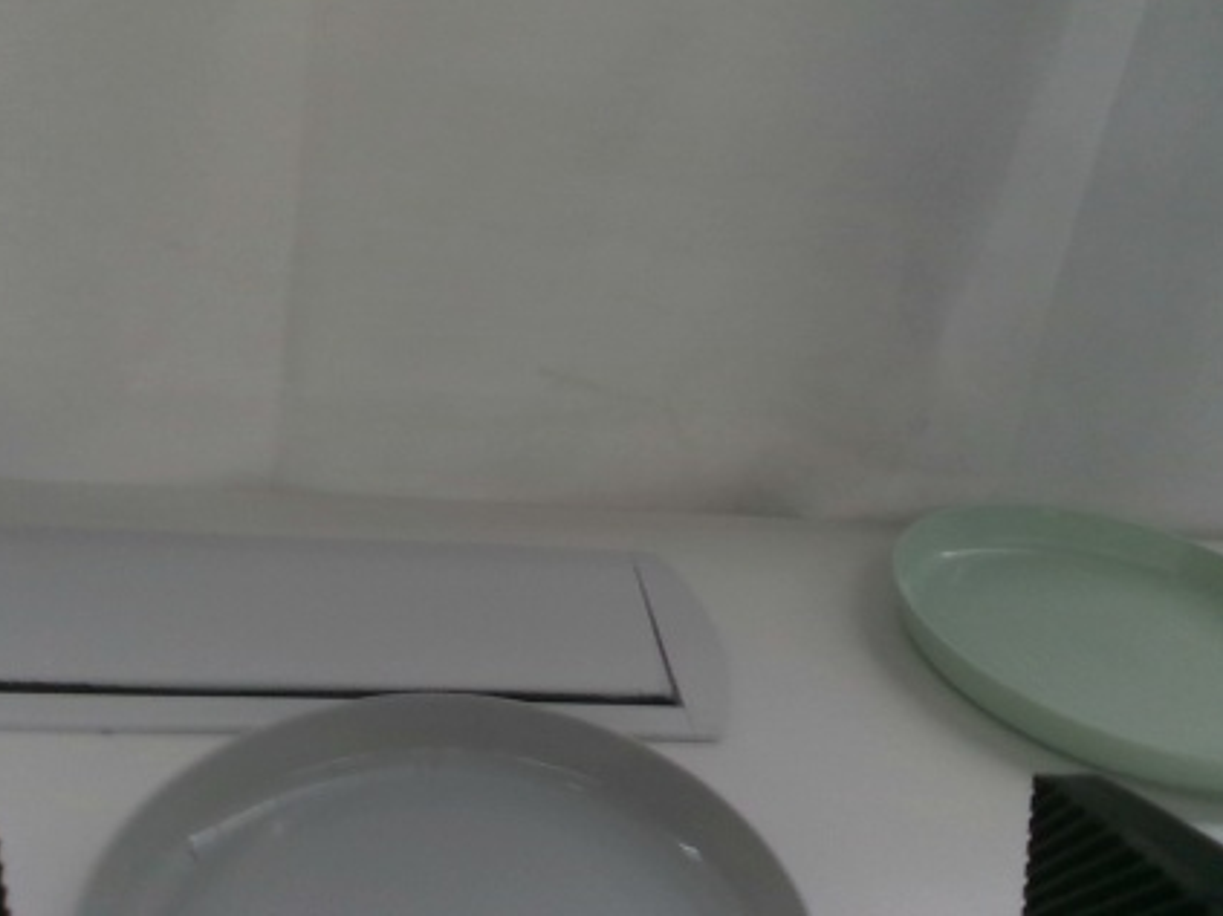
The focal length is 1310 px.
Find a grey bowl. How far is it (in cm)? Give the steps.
Location: (420, 816)
Opposite edges: (143, 804), (727, 804)
Size in the image = 727 - 143 = 584 px
Actual size ≈ 16.1 cm
Distance = focal length · actual size / size in the image = 1310 · 16.1 / 584 = 36.1 cm
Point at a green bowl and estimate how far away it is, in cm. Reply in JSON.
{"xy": [1134, 642], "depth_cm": 51.5}
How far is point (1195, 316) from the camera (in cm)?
59.3
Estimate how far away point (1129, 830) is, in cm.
9.3
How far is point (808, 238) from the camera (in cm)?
54.0
